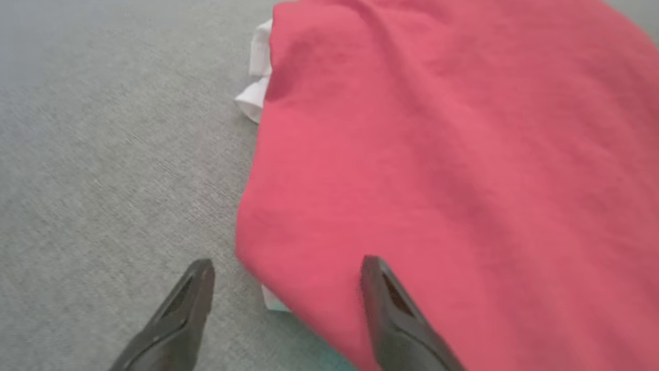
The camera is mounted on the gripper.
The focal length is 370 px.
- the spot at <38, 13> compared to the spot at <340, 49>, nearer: the spot at <340, 49>
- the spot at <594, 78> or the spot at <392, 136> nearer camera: the spot at <392, 136>
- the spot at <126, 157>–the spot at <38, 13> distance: 20.9 cm
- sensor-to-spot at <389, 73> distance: 15.0 cm
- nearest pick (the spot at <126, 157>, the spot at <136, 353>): the spot at <136, 353>
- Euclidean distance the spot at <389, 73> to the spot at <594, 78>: 7.9 cm
